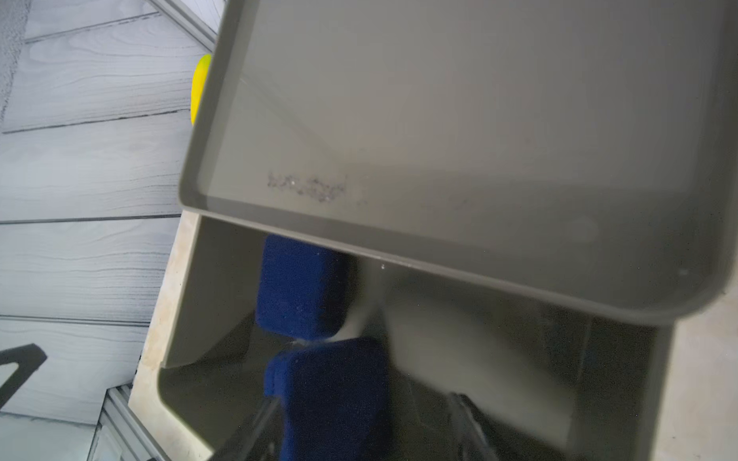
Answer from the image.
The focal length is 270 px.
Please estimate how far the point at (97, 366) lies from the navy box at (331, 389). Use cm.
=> 68.5 cm.
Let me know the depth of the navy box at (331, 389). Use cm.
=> 10.2 cm.
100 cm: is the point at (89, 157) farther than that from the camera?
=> No.
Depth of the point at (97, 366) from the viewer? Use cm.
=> 50.1 cm.
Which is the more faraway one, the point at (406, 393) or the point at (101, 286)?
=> The point at (101, 286).
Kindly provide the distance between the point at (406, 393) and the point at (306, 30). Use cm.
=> 16.8 cm.
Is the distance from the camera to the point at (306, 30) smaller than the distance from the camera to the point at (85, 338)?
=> Yes.
